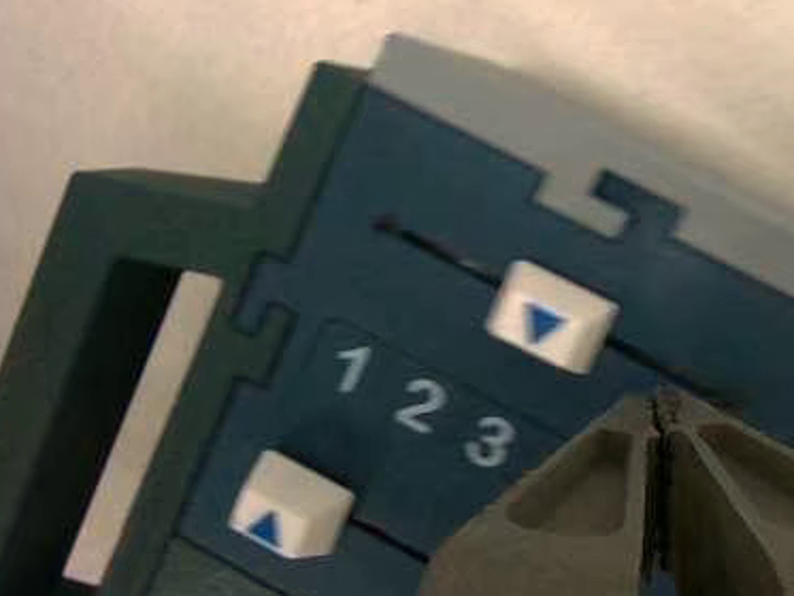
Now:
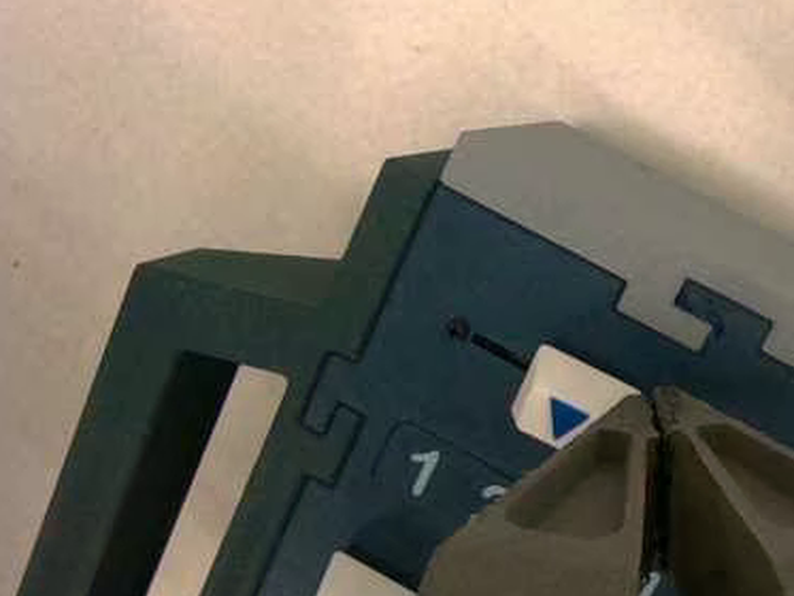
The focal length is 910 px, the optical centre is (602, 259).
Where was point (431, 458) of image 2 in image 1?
[360, 354]
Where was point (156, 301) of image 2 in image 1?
[90, 208]
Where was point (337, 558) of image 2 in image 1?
[268, 456]
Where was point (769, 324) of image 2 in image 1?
[681, 212]
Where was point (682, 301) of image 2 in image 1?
[599, 191]
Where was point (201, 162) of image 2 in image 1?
[143, 114]
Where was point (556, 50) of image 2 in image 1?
out of view
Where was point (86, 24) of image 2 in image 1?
out of view
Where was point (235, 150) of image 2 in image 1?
[178, 101]
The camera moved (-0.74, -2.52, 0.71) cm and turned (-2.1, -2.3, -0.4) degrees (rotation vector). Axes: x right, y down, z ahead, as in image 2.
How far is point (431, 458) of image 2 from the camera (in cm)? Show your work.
Match in image 1: (360, 354)
Lens distortion: small
Corrected for the turn = (360, 354) rotated by (2.1, 2.3, 0.4) degrees = (399, 318)
Shift in y = 318 - 458 = -140 px
Pixels from centre = 318 - 259 = 59 px
Depth = (focal length * move down - pixels from centre * move ahead) / shift = (910 * (-2.52) - 59 * 0.71) / (-140) = (-2293.2 - 41.89) / (-140) = -2335.09 / (-140) = 16.7 cm
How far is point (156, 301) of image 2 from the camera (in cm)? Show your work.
Match in image 1: (90, 208)
Lens distortion: small
Corrected for the turn = (90, 208) rotated by (2.1, 2.3, 0.4) degrees = (136, 173)
Shift in y = 173 - 301 = -128 px
Pixels from centre = 173 - 259 = -86 px
Depth = (focal length * move down - pixels from centre * move ahead) / shift = (910 * (-2.52) - (-86) * 0.71) / (-128) = (-2293.2 - (-61.06)) / (-128) = -2232.14 / (-128) = 17.4 cm
